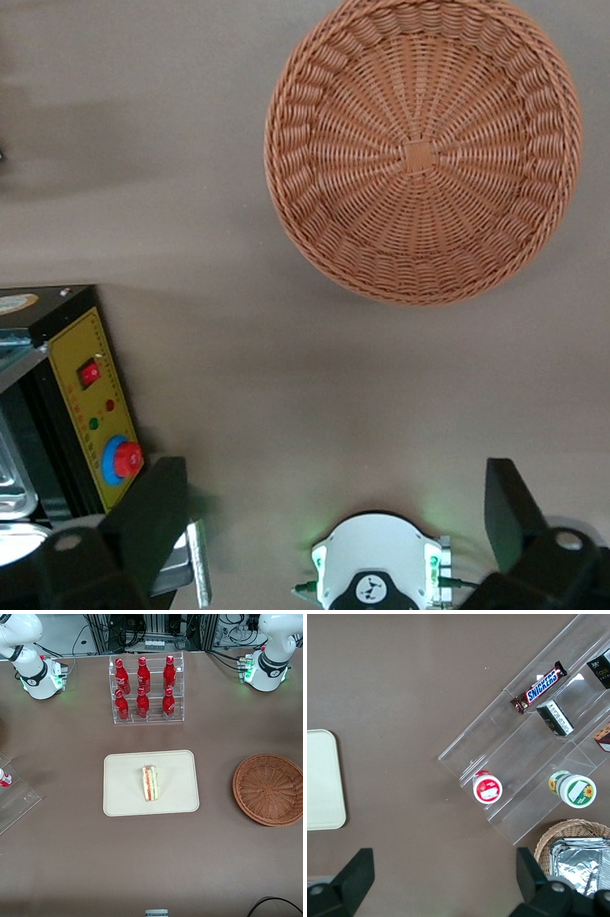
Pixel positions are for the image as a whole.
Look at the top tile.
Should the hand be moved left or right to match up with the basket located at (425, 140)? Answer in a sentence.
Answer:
Horizontally, the basket located at (425, 140) is offset from the gripper to the right.
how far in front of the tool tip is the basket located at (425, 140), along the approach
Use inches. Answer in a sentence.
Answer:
Along where the gripper points, the separation between its tips and the basket located at (425, 140) is 14.7in.
